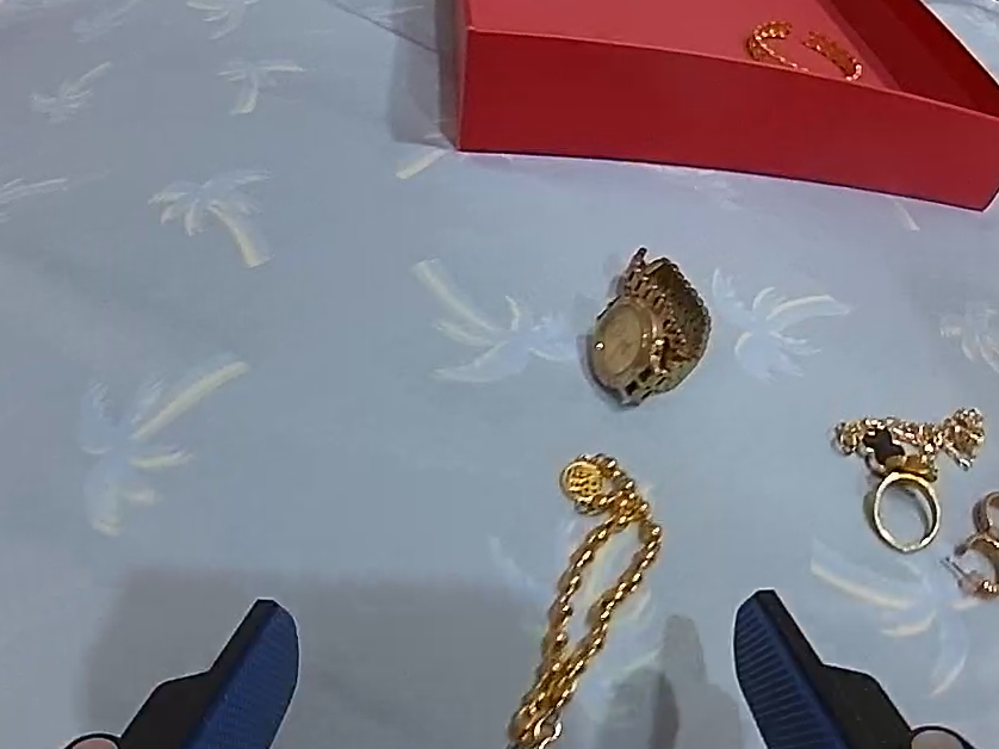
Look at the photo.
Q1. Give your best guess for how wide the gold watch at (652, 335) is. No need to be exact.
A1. 27 mm

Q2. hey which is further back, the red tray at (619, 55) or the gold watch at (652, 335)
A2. the red tray

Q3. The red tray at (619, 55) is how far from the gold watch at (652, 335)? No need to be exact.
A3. 107 mm

